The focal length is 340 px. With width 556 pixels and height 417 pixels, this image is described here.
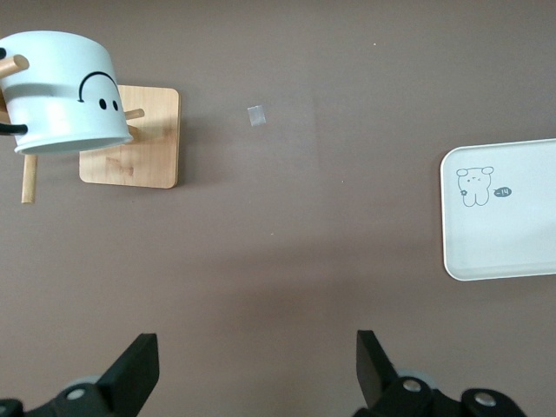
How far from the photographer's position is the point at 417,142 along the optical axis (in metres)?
0.540

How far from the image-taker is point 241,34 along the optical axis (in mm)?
530

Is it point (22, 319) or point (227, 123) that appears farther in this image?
point (22, 319)

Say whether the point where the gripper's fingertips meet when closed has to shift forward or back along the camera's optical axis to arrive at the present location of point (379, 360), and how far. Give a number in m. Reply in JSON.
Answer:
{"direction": "back", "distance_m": 0.044}

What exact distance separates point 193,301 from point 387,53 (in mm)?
516

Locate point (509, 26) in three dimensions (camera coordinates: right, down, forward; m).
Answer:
(0.354, -0.288, 0.517)

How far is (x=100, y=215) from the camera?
1.858 ft

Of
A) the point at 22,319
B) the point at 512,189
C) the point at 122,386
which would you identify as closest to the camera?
the point at 122,386

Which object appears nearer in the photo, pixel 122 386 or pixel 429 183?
pixel 122 386

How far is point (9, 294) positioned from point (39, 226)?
0.137 m

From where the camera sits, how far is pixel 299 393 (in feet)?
1.934

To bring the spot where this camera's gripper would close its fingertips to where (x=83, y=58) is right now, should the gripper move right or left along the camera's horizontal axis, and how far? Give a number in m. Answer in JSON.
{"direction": "left", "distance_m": 0.154}

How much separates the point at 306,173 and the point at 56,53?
0.365 metres

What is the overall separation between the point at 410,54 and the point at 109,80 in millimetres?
443

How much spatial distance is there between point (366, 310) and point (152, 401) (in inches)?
16.31

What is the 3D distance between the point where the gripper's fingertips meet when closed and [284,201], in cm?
39.9

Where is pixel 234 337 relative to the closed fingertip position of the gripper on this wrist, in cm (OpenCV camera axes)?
(-7.1, 15.5, 41.8)

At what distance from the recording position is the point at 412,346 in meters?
0.574

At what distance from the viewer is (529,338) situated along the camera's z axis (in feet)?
1.862

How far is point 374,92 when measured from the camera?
1.751ft

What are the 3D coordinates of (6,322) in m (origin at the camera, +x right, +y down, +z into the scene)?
(-0.485, 0.195, 0.591)

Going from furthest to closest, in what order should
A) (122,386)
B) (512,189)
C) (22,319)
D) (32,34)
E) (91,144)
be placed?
(22,319), (512,189), (91,144), (32,34), (122,386)

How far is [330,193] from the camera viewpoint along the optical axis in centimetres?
55.2

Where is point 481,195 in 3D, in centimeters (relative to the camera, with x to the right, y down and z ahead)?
(32.7, -2.8, 54.4)

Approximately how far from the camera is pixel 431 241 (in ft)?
1.822

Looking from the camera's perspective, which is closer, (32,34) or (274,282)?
(32,34)

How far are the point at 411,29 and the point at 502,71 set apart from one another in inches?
6.26
